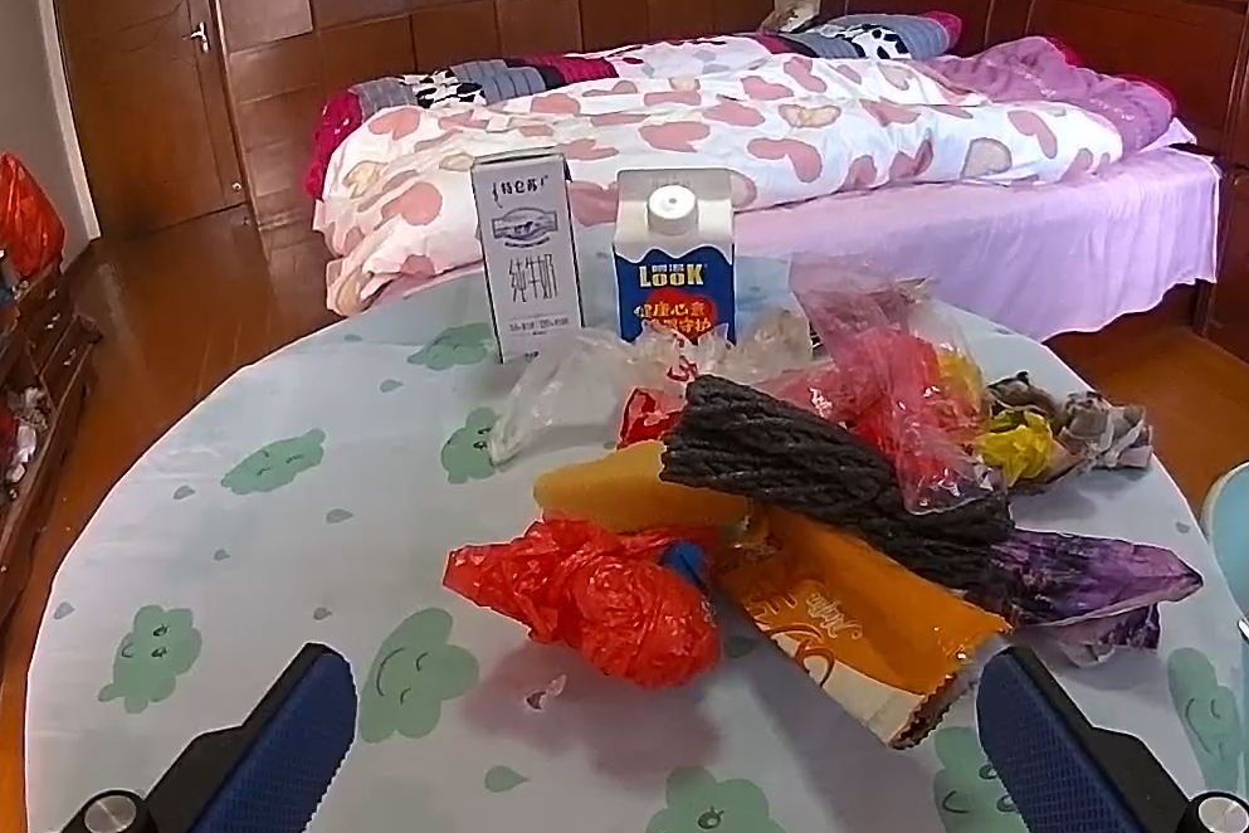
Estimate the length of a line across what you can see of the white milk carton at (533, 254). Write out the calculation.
Physical size ≈ 5.6 cm
Edges: (483, 261), (575, 249)
Apparent size = √((575 - 483)² + (261 - 249)²) = 93 px
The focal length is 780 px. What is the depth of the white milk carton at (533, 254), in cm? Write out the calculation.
Distance from the camera = focal length · physical size / apparent size = 780 · 5.6 / 93 = 47.0 cm
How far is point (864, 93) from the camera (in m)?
1.47
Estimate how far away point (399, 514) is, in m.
0.36
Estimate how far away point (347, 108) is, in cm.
191.3
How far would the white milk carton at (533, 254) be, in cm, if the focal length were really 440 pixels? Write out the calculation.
Distance from the camera = focal length · physical size / apparent size = 440 · 5.6 / 93 = 26.5 cm
